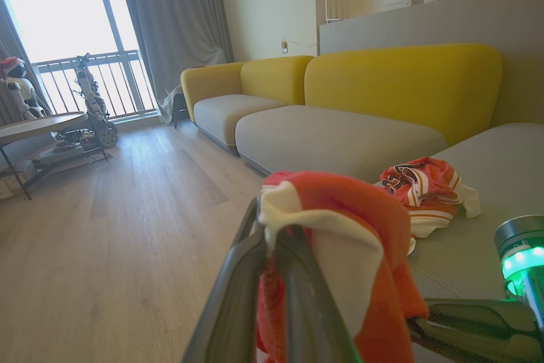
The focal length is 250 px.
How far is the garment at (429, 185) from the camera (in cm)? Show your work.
Actual span ≈ 13.7 cm
Edge pixels: (419, 158), (444, 227)
Span in the image = √((444 - 419)² + (227 - 158)²) = 73 px
Depth = focal length · actual span / span in the image = 250 · 13.7 / 73 = 46.9 cm
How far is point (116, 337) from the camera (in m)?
0.72
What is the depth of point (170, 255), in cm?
102.3
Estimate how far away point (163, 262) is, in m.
0.99
